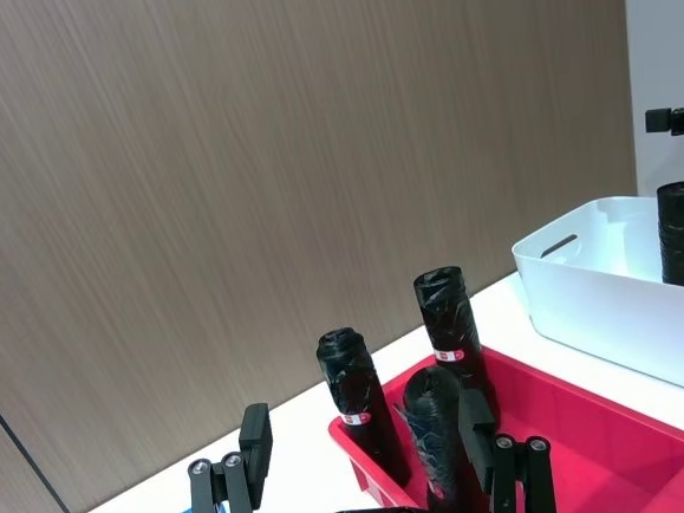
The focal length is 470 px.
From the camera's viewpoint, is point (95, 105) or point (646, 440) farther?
point (95, 105)

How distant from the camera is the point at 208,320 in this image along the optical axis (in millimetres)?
549

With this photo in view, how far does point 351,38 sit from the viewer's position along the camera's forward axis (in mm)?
564

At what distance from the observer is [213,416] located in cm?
57.2

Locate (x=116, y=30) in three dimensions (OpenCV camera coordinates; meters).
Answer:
(-0.222, -0.223, 0.457)

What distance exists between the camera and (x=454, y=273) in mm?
428

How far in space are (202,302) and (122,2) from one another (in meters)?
0.32

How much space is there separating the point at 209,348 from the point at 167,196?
7.22 inches

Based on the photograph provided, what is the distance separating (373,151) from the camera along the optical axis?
60.5 cm

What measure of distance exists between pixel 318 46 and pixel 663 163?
0.65 m

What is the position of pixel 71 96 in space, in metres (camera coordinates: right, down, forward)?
(-0.263, -0.156, 0.451)

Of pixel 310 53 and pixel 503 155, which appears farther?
pixel 503 155

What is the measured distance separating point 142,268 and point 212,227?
0.09 meters

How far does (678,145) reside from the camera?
2.535 ft

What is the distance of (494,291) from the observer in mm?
725

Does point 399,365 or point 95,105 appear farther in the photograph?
point 399,365

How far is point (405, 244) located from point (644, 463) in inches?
14.98

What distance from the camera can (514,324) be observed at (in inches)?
24.61

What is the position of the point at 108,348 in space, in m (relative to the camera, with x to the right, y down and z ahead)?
(-0.254, 0.100, 0.505)

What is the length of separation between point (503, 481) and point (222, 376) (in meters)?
0.47

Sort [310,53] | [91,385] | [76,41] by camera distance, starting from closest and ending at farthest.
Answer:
[76,41], [91,385], [310,53]

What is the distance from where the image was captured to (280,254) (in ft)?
1.88

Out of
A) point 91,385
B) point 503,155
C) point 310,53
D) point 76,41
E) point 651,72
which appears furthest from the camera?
point 651,72
